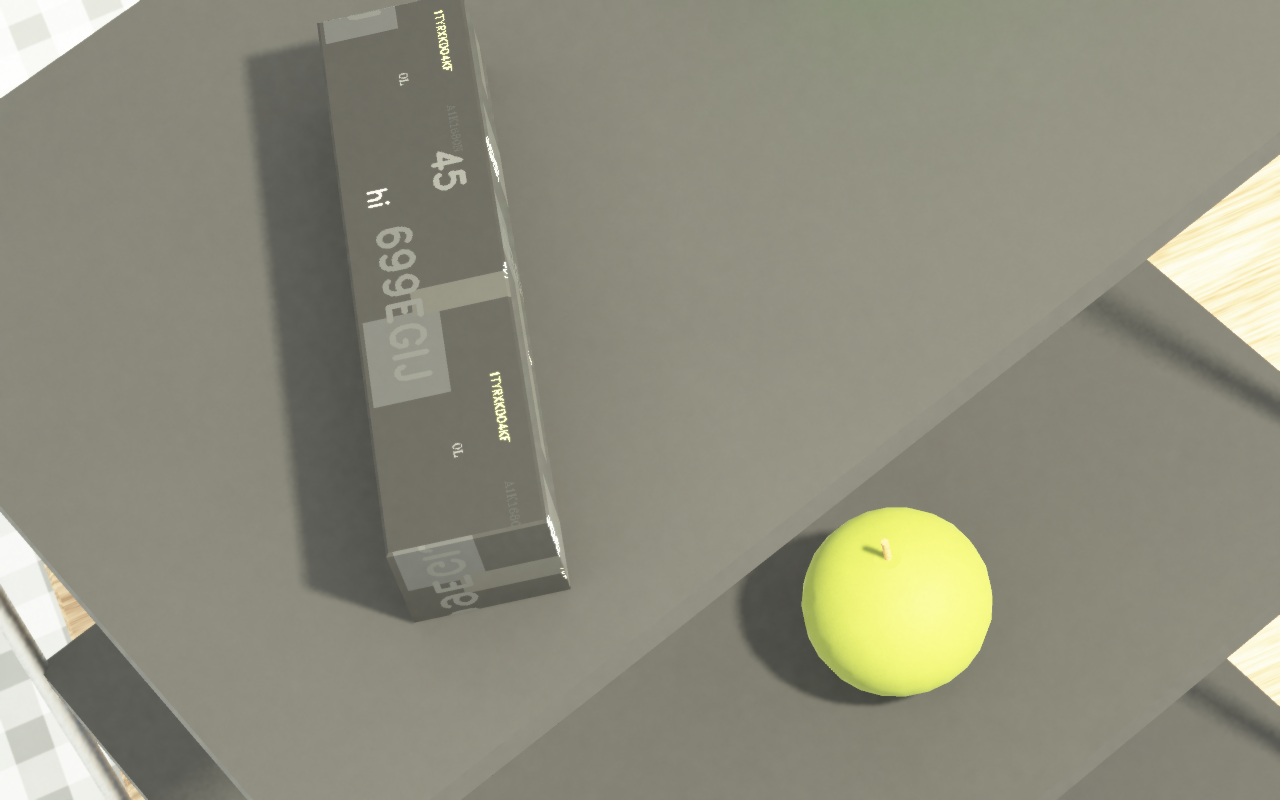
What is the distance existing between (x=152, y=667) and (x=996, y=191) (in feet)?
0.89

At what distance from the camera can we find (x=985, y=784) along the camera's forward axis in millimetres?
1220

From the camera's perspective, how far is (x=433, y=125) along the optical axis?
1033mm

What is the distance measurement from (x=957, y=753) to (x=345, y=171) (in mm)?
330

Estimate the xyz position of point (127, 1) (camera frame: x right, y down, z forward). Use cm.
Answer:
(-37.5, -29.2, 268.4)

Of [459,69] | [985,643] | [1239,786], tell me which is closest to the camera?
[459,69]

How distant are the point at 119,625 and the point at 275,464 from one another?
63 millimetres

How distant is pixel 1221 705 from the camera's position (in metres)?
1.51

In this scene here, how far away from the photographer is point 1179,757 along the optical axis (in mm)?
1500

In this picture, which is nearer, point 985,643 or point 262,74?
point 262,74

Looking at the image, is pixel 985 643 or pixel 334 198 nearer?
pixel 334 198

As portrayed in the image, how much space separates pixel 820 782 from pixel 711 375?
0.26 m

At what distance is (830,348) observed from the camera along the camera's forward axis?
101.4 centimetres

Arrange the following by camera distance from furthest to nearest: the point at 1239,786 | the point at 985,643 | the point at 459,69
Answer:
the point at 1239,786, the point at 985,643, the point at 459,69

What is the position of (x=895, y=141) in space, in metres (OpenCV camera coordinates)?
(0.073, -0.074, 1.049)

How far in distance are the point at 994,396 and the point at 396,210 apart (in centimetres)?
34.8

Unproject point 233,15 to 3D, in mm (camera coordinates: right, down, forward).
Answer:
(-124, -117, 1115)

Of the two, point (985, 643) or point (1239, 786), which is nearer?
point (985, 643)

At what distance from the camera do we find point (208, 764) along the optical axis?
50.10 inches

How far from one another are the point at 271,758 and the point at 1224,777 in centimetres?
62.2

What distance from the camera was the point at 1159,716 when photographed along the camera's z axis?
4.959 feet

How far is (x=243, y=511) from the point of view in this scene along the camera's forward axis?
1.02m

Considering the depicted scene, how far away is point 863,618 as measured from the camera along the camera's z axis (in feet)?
3.94
